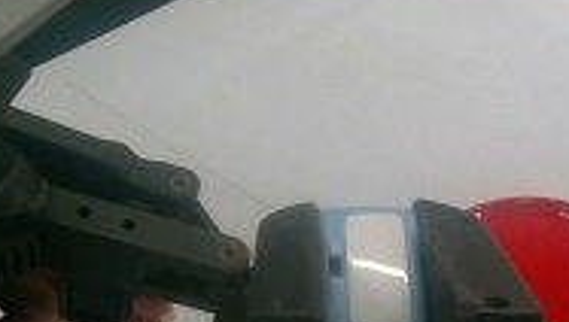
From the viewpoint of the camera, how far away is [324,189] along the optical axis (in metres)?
0.312

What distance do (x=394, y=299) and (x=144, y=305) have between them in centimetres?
9.1

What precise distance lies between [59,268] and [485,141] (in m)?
0.225

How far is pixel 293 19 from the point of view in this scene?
0.474m

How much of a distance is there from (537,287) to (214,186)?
6.59 inches

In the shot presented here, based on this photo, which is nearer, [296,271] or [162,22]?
[296,271]

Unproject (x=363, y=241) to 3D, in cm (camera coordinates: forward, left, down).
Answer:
(9.3, -1.1, 1.2)

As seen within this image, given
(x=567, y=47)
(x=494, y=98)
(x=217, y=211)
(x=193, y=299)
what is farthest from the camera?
(x=567, y=47)

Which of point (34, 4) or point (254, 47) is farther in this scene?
point (254, 47)

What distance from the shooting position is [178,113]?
40.1 cm

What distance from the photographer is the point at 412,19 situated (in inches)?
17.22

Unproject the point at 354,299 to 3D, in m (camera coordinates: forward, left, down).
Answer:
(0.088, -0.009, 0.019)

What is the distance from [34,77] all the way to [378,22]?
24.4cm

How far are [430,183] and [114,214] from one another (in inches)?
7.32

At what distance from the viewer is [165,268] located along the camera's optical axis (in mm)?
145

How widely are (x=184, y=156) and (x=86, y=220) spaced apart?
21.9 cm

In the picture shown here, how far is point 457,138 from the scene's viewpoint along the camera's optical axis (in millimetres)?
323

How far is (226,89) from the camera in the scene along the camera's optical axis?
1.351ft

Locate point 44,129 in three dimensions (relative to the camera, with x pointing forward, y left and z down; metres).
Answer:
(0.150, 0.054, -0.007)

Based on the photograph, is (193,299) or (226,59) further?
(226,59)

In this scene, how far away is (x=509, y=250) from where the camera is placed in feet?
0.779

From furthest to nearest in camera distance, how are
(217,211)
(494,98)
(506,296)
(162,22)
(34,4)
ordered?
(162,22) > (494,98) > (217,211) > (34,4) > (506,296)

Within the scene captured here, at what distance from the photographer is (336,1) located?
0.485 m
